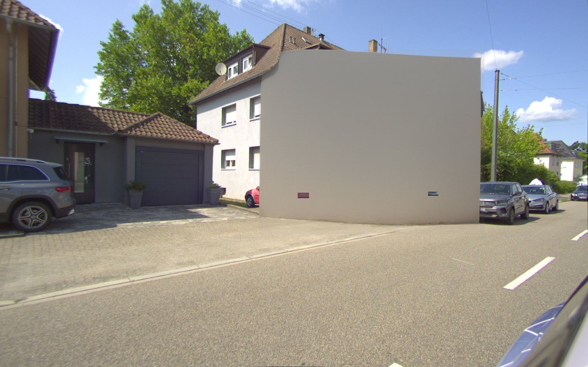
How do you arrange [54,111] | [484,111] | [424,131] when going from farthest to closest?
1. [484,111]
2. [424,131]
3. [54,111]

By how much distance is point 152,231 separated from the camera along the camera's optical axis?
7882mm

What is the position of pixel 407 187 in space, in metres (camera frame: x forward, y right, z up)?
(23.96, 9.29, -0.53)

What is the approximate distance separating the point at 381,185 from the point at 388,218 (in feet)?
17.5

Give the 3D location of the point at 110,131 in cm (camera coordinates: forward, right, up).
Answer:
(1219, -719, 188)

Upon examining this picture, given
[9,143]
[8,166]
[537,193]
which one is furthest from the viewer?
[537,193]

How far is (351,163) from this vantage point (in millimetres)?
19513

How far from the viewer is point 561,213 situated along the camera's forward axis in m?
15.3

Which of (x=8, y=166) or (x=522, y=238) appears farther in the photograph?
(x=522, y=238)

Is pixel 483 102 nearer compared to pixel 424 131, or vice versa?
pixel 424 131

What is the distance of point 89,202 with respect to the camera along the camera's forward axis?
11759 millimetres

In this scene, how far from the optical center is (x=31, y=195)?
717cm

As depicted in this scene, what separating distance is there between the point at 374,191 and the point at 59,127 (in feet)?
46.2

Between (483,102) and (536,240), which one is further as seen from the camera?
(483,102)

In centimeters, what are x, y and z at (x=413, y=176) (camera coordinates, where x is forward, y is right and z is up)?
(2470, 1005, 30)

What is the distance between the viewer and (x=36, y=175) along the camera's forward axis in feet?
24.3

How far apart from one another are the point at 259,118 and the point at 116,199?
814 cm

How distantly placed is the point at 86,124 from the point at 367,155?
52.1ft

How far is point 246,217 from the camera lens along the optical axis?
10793 mm

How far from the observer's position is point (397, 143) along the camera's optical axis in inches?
929

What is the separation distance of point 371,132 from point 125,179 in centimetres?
1532

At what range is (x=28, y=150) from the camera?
10.6 m

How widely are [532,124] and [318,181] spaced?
24.0 metres
